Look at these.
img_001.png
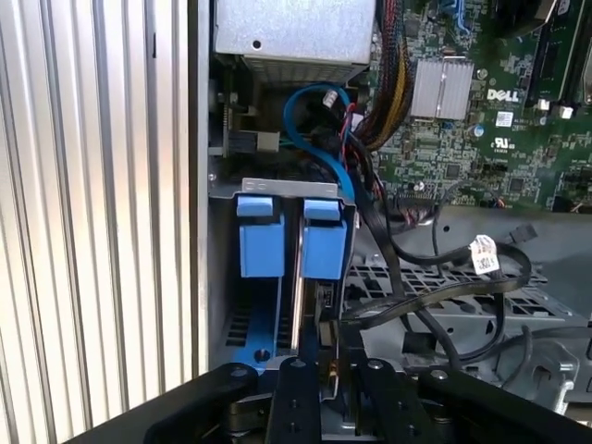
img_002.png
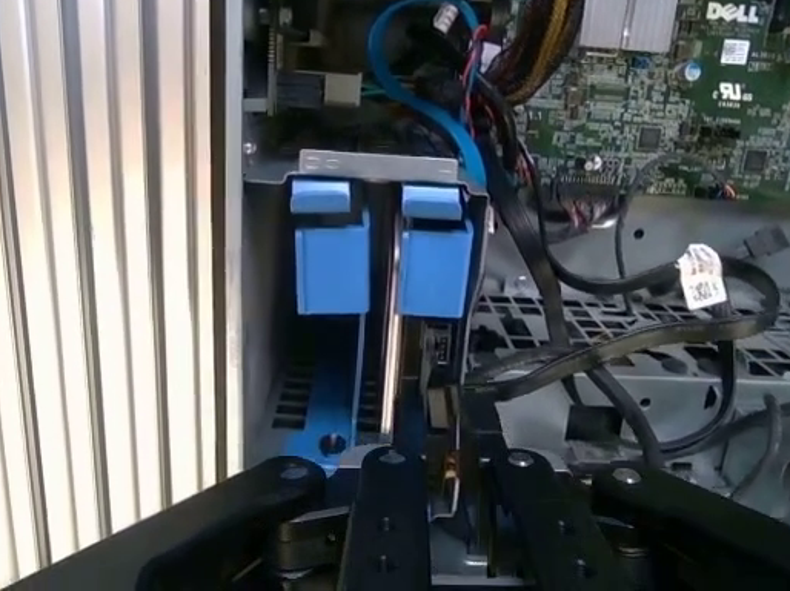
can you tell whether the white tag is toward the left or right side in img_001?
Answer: right
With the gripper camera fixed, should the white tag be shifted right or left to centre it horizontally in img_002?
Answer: left
